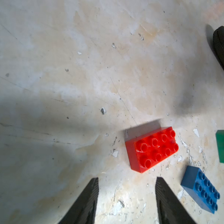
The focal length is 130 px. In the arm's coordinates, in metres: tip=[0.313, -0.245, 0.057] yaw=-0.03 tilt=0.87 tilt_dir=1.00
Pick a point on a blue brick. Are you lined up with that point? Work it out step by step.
Blue brick: pixel (201, 190)
Spot straight below the gripper: (107, 173)
Error right in the image ≈ 0.129 m
Error up in the image ≈ -0.029 m
Image right, in the arm's axes = (cos(yaw), sin(yaw)) = (cos(-0.03), sin(-0.03)) = (1.000, -0.030)
Image up, in the arm's axes = (-sin(yaw), cos(yaw)) = (0.030, 1.000)
Move = error right × image right + error up × image up = 0.129 × (1.000, -0.030) + (-0.029) × (0.030, 1.000) = (0.128, -0.033) m
New position = tip + move = (0.313, -0.245) + (0.128, -0.033) = (0.441, -0.278) m
Length of the move = √(0.128² + (-0.033)²) = 0.132 m
Lined up (within 0.02 m)? 0.132 ≥ 0.02, so no
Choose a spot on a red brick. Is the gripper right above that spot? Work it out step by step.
Red brick: pixel (151, 149)
Spot straight below the gripper: (107, 173)
Error right in the image ≈ 0.042 m
Error up in the image ≈ 0.022 m
Image right, in the arm's axes = (cos(yaw), sin(yaw)) = (cos(-0.03), sin(-0.03)) = (1.000, -0.030)
Image up, in the arm's axes = (-sin(yaw), cos(yaw)) = (0.030, 1.000)
Move = error right × image right + error up × image up = 0.042 × (1.000, -0.030) + 0.022 × (0.030, 1.000) = (0.043, 0.021) m
New position = tip + move = (0.313, -0.245) + (0.043, 0.021) = (0.356, -0.224) m
Length of the move = √(0.043² + 0.021²) = 0.048 m
Lined up (within 0.02 m)? 0.048 ≥ 0.02, so no
